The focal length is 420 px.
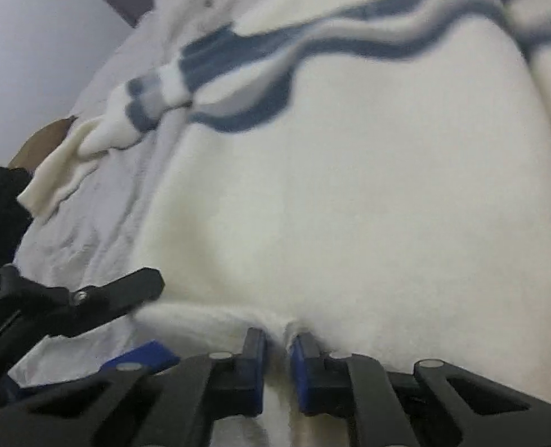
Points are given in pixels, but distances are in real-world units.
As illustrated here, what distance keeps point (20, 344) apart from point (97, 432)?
13.3cm

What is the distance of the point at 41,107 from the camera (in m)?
1.919

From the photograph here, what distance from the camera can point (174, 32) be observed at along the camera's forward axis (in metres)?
0.806

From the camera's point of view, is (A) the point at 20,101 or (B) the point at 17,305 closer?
(B) the point at 17,305

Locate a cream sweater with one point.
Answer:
(382, 182)

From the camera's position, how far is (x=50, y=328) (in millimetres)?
167

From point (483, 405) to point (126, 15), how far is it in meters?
2.568

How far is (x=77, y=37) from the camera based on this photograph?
200.0cm

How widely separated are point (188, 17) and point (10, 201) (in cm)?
56.1

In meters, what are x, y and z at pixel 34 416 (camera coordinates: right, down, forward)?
(-0.043, 0.034, 0.060)

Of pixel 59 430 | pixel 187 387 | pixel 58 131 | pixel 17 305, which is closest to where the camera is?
pixel 59 430

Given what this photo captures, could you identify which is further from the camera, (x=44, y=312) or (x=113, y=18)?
(x=113, y=18)

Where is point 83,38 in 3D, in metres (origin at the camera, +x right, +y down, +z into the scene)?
(-1.073, -1.046, 2.027)

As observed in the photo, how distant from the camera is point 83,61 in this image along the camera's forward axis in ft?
6.729

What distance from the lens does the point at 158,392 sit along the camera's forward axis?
0.266ft

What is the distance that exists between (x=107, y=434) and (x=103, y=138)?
0.613 meters

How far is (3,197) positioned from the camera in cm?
77.4

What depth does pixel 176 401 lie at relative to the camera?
0.243 feet
